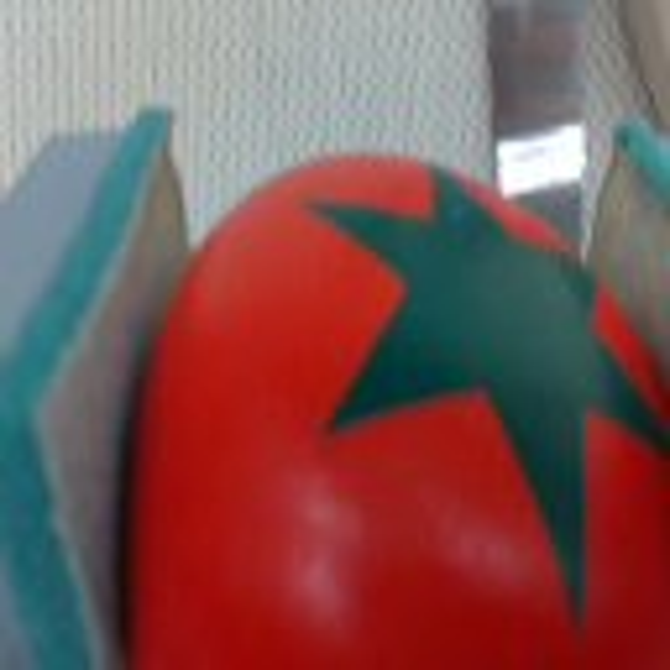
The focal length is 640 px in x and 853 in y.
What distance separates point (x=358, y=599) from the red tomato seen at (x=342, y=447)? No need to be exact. 1 centimetre
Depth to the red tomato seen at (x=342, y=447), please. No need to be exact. 5 centimetres
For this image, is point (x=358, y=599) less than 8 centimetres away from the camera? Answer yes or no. yes
